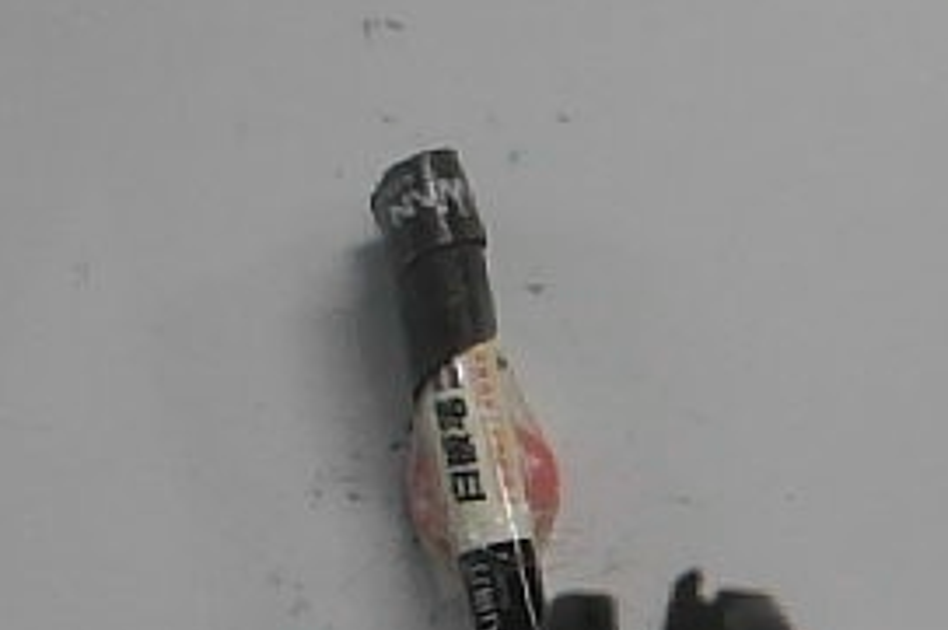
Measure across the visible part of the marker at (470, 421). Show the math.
Physical size ~ 2.4 cm
Edge pixels: (410, 440), (527, 404)
Size in pixels = sqrt((527 - 410)**2 + (440 - 404)**2) = 122 px
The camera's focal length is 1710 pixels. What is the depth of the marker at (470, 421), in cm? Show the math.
Depth = focal length * physical size / size in pixels = 1710 * 2.4 / 122 = 33.6 cm
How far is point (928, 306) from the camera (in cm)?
36.4
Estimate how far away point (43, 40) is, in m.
0.371
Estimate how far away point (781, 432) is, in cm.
35.6
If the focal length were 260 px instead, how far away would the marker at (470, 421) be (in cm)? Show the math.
Depth = focal length * physical size / size in pixels = 260 * 2.4 / 122 = 5.1 cm
